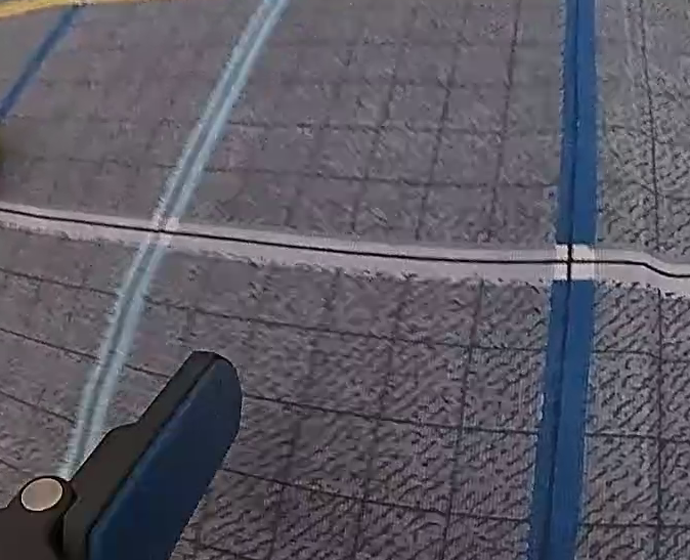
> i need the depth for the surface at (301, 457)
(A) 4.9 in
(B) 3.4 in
A
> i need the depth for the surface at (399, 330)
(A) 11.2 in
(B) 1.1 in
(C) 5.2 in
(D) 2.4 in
C
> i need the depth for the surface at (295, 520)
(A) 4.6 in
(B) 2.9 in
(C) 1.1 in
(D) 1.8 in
A
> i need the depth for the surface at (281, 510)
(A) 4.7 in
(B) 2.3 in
A
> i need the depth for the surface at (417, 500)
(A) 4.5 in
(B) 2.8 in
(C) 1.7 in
A
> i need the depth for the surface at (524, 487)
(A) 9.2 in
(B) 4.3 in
B
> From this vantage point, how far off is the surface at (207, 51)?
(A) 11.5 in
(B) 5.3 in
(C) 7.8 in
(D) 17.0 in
C
